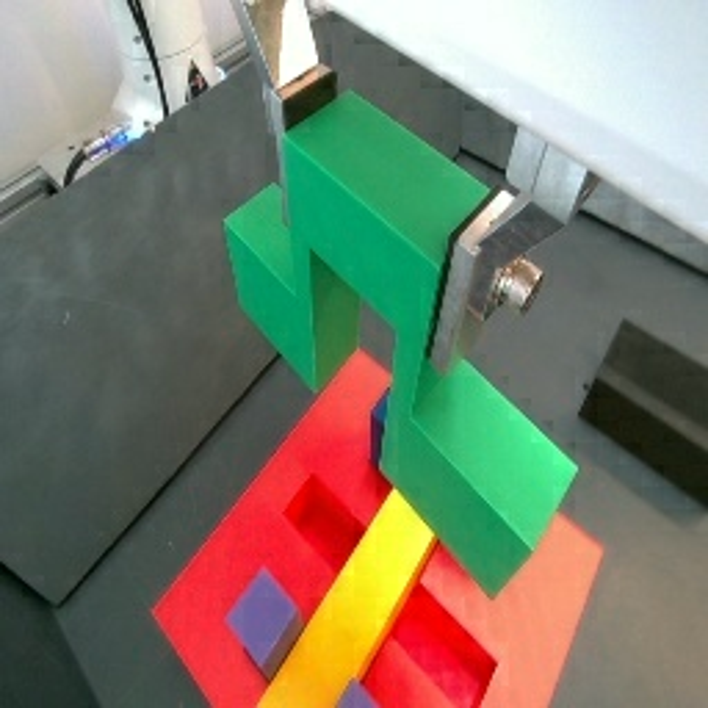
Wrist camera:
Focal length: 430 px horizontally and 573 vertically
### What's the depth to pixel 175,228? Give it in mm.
~410 millimeters.

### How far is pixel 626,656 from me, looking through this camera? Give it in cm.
~32.3 centimeters.

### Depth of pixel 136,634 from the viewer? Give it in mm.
~344 millimeters.

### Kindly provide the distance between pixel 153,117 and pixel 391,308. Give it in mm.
~531 millimeters.

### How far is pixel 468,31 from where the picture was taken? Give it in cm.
~7.1 centimeters.

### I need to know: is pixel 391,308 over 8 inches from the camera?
No.

